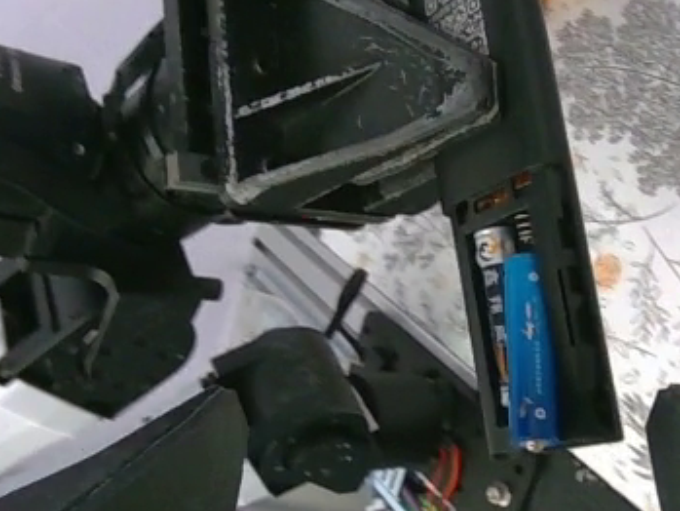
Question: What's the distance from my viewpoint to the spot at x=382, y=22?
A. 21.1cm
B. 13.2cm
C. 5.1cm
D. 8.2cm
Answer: A

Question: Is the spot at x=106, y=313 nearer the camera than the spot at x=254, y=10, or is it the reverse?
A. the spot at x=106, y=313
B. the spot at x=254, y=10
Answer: B

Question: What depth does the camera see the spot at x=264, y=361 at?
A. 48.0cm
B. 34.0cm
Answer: A

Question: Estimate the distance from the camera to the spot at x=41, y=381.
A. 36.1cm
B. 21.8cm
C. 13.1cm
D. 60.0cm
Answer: A

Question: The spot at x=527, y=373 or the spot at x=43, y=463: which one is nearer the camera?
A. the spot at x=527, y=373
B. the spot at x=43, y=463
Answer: A

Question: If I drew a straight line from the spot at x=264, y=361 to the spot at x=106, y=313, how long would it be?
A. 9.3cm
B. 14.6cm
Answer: B

